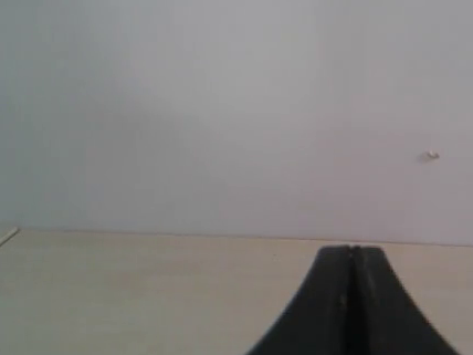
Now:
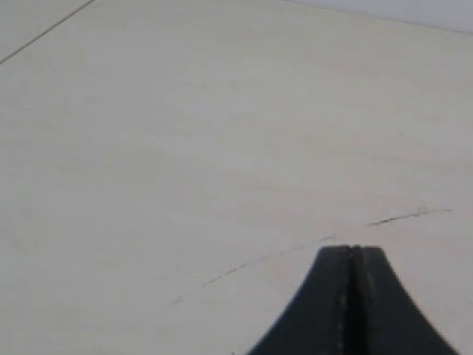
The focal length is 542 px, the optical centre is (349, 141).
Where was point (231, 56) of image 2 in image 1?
[120, 303]
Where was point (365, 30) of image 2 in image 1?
[258, 252]
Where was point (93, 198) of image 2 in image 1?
out of view
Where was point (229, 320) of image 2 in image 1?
out of view
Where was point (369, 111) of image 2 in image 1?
hidden
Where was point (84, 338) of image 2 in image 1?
out of view
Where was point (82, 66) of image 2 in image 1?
out of view
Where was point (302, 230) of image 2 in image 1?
out of view
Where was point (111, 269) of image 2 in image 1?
out of view
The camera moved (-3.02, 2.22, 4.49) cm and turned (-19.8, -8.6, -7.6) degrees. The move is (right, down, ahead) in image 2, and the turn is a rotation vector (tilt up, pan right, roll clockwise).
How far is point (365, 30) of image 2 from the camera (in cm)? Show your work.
Match in image 1: (258, 252)
Lens distortion: small
Without the rotation = (258, 252) rotated by (19.8, 8.6, 7.6) degrees = (340, 55)
Disparity in x = 340 − 365 = -25 px
Pixels from centre = 340 − 349 = -9 px
Depth = (focal length × move right − pixels from centre × move ahead) ÷ disparity = (542 × (-3.02) − (-9) × 4.49) ÷ (-25) = (-1636.84 − (-40.41)) ÷ (-25) = -1596.43 ÷ (-25) = 63.9 cm
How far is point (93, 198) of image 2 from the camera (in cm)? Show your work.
Match in image 1: out of view, so can't triangulate
Depth by eye ≈ 36.2 cm
